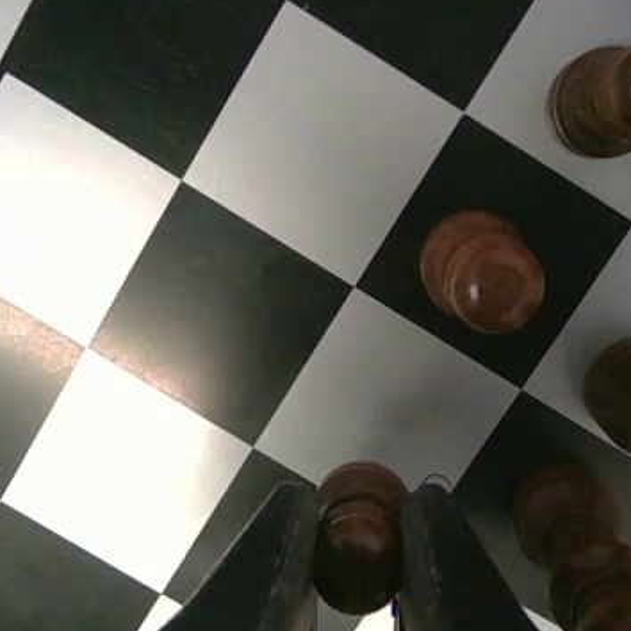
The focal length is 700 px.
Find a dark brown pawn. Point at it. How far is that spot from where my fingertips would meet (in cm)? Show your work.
Where the fingertips would meet: at (365, 524), depth ≈ 9.5 cm
Dark brown pawn: at (360, 528), depth ≈ 8.3 cm
Forward = object depth − fingertip depth = 8.3 − 9.5 = -1.2 cm
Right of the fingertips ≈ -0.1 cm
Down from the fingertips ≈ -0.4 cm
Distance = √(forward² + right² + down²) = √((-1.2)² + (-0.1)² + (-0.4)²) = 1.3 cm
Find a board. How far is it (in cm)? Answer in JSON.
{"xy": [323, 138], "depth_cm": 10.7}
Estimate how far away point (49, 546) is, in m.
0.12
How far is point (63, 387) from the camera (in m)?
0.11
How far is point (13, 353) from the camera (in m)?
0.11
